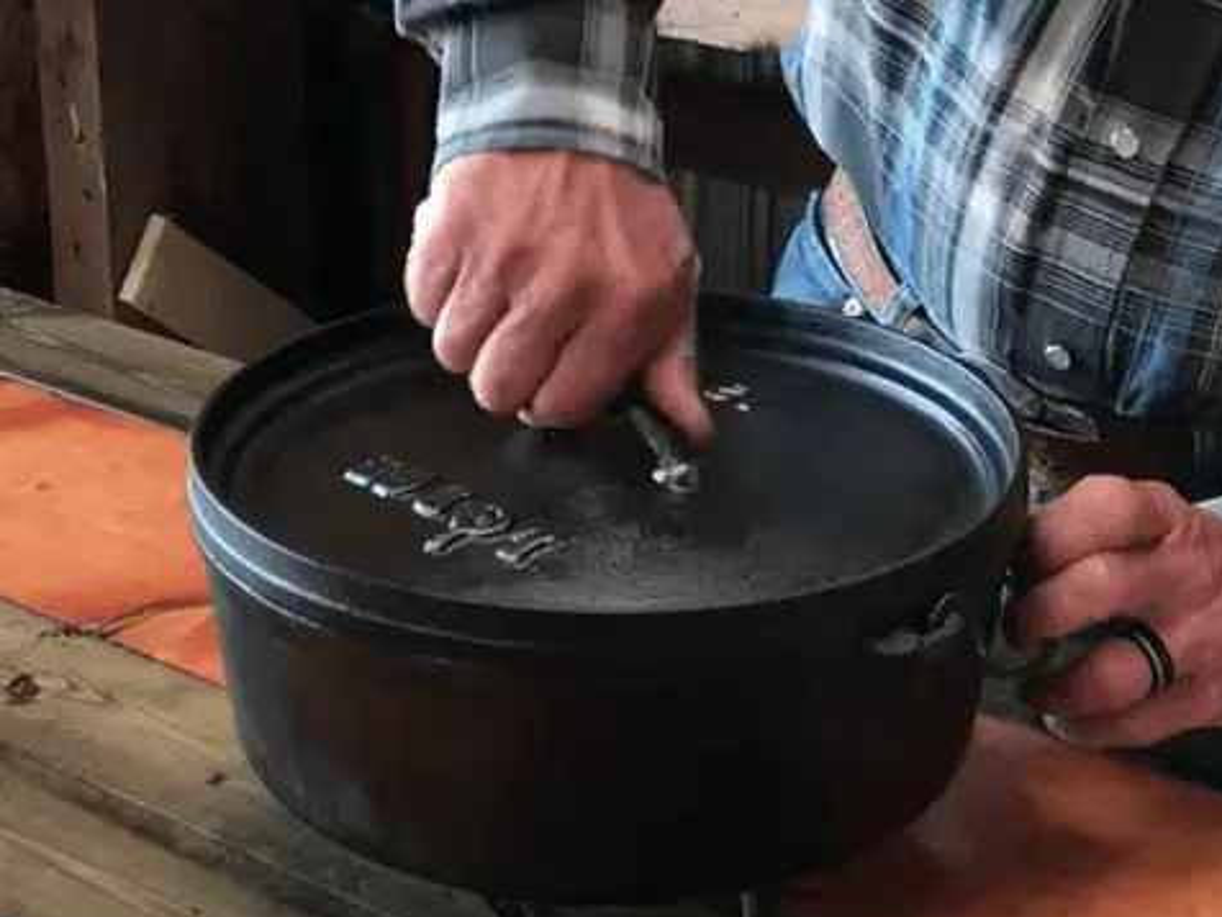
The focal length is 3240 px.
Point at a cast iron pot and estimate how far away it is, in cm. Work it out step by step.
Position in the image: (607, 604)
Edge pixels: (222, 612), (999, 597)
Size in the image = √((999 − 222)² + (612 − 597)²) = 777 px
Real size ≈ 30.1 cm
Depth = focal length × real size ÷ size in the image = 3240 × 30.1 ÷ 777 = 125.5 cm
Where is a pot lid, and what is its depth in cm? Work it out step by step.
Position in the image: (604, 491)
Edge pixels: (196, 468), (1012, 461)
Size in the image = √((1012 − 196)² + (468 − 461)²) = 816 px
Real size ≈ 34.0 cm
Depth = focal length × real size ÷ size in the image = 3240 × 34.0 ÷ 816 = 135.0 cm
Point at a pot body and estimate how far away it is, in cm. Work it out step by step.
Position in the image: (594, 756)
Edge pixels: (240, 733), (956, 764)
Size in the image = √((956 − 240)² + (764 − 733)²) = 717 px
Real size ≈ 27.2 cm
Depth = focal length × real size ÷ size in the image = 3240 × 27.2 ÷ 717 = 122.9 cm
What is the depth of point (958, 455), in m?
1.379
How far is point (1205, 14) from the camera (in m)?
1.544
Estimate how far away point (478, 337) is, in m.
1.386
